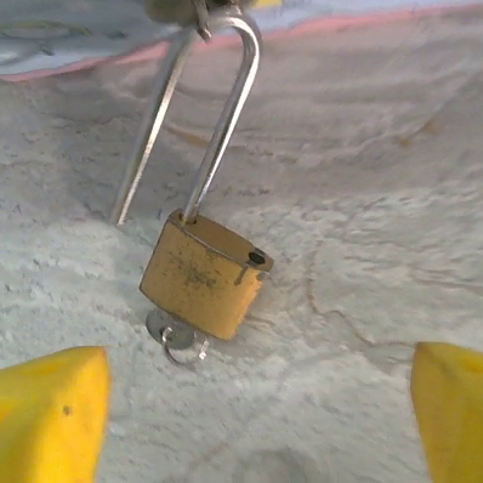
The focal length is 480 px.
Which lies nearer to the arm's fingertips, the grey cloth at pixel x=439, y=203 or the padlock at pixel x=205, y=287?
The padlock.
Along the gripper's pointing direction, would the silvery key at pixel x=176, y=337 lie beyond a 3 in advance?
Nope.
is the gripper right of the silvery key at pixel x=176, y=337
Yep.
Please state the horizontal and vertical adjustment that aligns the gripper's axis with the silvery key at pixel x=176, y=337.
Left 0.9 in and down 1.1 in.
